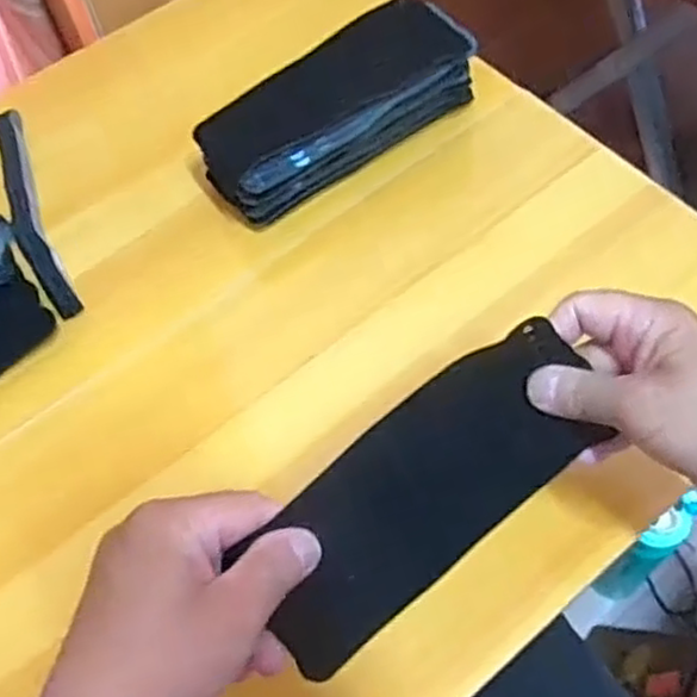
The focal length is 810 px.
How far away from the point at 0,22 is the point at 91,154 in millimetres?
238

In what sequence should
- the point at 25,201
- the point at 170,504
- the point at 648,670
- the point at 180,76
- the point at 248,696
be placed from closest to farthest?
the point at 170,504 → the point at 248,696 → the point at 25,201 → the point at 180,76 → the point at 648,670

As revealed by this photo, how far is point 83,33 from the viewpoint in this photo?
82.8cm

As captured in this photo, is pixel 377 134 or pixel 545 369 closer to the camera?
pixel 545 369

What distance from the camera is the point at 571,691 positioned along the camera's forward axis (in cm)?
52.6

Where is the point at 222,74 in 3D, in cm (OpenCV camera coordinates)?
(-10.9, -23.7, 69.1)

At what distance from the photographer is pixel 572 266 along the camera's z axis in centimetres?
56.6

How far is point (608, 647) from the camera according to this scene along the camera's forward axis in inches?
34.45

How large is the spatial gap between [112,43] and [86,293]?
24.0 centimetres

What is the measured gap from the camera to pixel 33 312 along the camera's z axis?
54.9 centimetres

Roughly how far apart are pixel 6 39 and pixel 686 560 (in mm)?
927

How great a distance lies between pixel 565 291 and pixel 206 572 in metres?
0.345

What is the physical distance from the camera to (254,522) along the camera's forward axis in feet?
1.146

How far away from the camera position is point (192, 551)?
0.318m

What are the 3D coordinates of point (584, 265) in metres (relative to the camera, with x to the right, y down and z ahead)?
(0.166, -0.059, 0.564)

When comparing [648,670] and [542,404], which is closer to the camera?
[542,404]

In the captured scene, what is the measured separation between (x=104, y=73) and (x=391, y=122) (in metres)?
0.255

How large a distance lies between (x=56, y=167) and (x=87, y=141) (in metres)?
0.035

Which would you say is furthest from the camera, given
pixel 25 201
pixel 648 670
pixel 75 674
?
pixel 648 670

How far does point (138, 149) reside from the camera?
2.301 ft

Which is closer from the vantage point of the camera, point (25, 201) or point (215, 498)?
point (215, 498)

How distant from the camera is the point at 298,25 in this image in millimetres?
677

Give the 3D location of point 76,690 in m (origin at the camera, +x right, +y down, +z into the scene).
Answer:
(-0.096, 0.120, 0.288)
